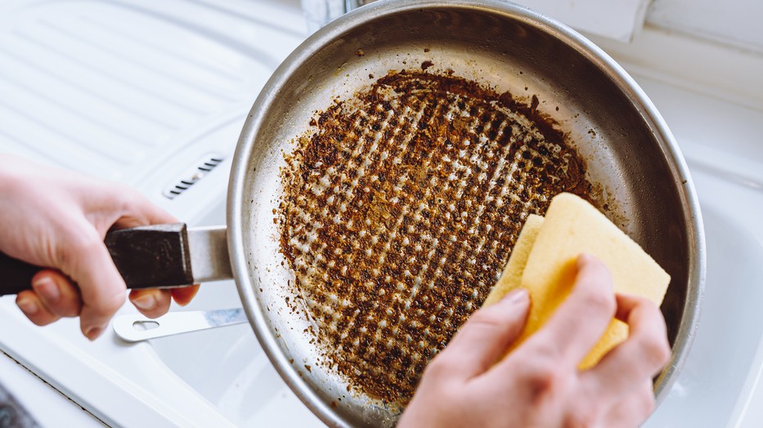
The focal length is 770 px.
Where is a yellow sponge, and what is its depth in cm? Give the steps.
Position in the image: (559, 270)
Endpoints: (510, 257), (669, 280)
Span in pixels = √((669 − 510)² + (280 − 257)²) = 161 px
Actual span ≈ 8.5 cm
Depth = focal length × actual span / span in pixels = 770 × 8.5 / 161 = 40.7 cm
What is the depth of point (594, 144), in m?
0.56
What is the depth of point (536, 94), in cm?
57.3
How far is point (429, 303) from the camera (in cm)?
52.1
